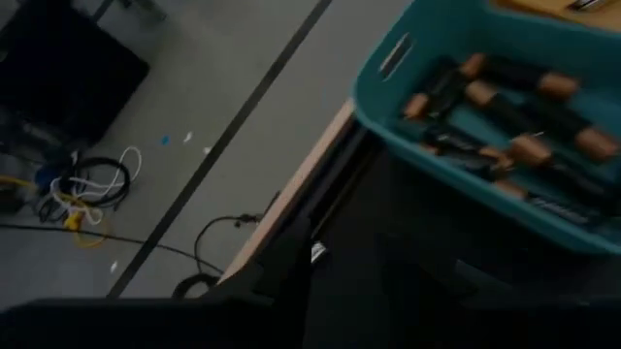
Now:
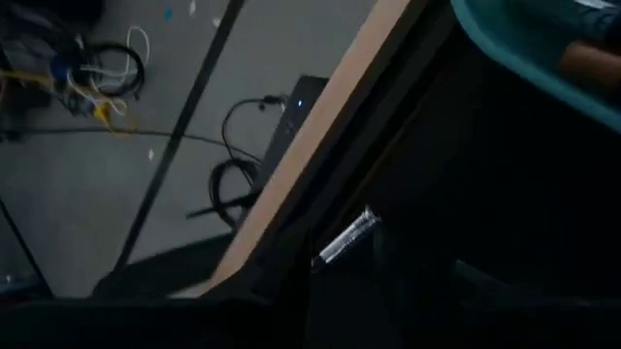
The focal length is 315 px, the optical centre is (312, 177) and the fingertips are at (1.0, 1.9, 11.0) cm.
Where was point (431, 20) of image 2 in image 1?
[353, 135]
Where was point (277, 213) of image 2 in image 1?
[268, 233]
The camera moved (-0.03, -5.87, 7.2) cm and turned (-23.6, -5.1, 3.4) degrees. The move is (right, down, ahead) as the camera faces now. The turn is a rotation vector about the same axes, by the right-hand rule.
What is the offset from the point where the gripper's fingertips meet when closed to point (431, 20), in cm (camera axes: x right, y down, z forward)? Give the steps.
Same point in image 1: (353, 135)
Lens distortion: small
Corrected for the turn = (353, 135) rotated by (23.6, 5.1, -3.4) degrees = (384, -20)
Shift in x = 384 − 431 = -47 px
Pixels from centre = 384 − 312 = 72 px
Depth = (focal length × move right − pixels from centre × move ahead) / shift = (315 × (-0.03) − 72 × 7.2) / (-47) = (-9.45 − 518.4) / (-47) = -527.85 / (-47) = 11.2 cm
Right of the camera = (x − centre x) × depth / focal length = (431 − 312) × 11.2 / 315 = 4.2 cm
Down from the camera = (y − centre y) × depth / focal length = (20 − 177) × 11.2 / 315 = -5.6 cm
From the fingertips = (right, down, depth) − fingertips = (4.2, -5.6, 11.2) − (1.0, 1.9, 11.0) = (3.2, -7.5, 0.2) cm
If I closed now, would that point be between the fingertips? no
